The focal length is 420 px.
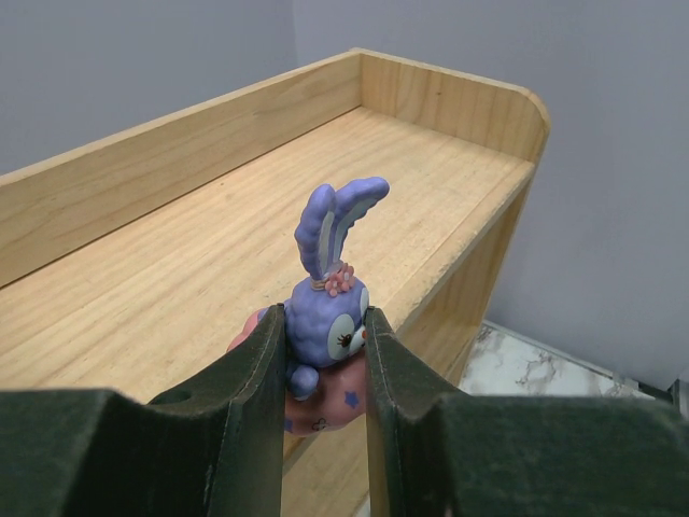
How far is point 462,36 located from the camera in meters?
0.57

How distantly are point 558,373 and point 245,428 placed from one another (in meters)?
0.75

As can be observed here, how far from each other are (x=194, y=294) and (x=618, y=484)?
0.23 m

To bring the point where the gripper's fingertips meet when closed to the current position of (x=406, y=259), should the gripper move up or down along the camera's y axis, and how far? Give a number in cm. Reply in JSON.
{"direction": "up", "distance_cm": 2.2}

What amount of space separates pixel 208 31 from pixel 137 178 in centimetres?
41.1

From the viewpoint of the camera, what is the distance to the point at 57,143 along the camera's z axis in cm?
47.3

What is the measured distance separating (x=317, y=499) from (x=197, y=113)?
1.039 feet

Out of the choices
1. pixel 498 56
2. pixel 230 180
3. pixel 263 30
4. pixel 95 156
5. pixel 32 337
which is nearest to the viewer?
pixel 32 337

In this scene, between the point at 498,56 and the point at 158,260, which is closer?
the point at 158,260

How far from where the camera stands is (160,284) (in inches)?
9.25

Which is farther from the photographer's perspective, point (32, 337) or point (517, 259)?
point (517, 259)

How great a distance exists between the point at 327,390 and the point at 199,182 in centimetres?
22.0

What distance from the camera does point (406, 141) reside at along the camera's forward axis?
37.6 cm

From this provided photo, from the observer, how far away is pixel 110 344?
204 millimetres

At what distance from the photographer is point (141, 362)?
19.7cm

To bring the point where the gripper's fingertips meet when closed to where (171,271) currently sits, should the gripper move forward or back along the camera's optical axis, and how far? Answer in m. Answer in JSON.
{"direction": "forward", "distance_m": 0.094}

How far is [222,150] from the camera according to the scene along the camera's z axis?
12.27 inches

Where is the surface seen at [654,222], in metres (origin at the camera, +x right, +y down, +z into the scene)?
(0.423, -0.057, 0.575)

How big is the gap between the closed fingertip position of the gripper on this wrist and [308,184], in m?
0.19

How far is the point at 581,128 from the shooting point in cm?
55.6

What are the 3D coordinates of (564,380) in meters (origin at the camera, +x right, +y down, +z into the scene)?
(0.360, 0.194, 0.693)

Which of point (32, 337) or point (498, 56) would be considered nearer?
point (32, 337)

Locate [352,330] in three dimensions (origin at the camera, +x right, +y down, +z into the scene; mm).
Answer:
(2, 21, 136)

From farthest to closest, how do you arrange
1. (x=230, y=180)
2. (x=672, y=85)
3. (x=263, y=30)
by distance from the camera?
1. (x=263, y=30)
2. (x=672, y=85)
3. (x=230, y=180)

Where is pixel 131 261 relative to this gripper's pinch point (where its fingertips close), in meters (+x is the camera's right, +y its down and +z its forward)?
(-0.121, -0.020, 0.099)

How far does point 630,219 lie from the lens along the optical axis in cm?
58.9

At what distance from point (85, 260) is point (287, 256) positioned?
0.12 metres
